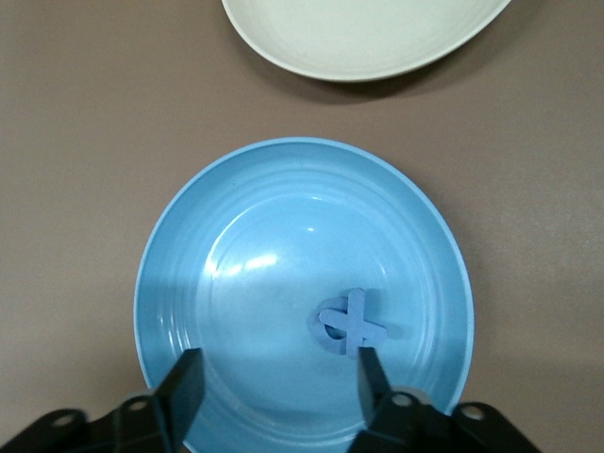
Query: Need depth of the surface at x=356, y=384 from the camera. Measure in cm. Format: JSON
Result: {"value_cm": 21.2}
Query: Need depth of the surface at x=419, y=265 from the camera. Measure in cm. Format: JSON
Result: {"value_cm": 20.7}
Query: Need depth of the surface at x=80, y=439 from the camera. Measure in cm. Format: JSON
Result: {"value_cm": 10.2}
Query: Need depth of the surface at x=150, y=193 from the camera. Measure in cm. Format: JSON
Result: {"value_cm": 26.9}
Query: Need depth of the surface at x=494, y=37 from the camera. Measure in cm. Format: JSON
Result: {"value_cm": 21.5}
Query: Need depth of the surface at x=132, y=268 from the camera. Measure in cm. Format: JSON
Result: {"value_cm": 26.7}
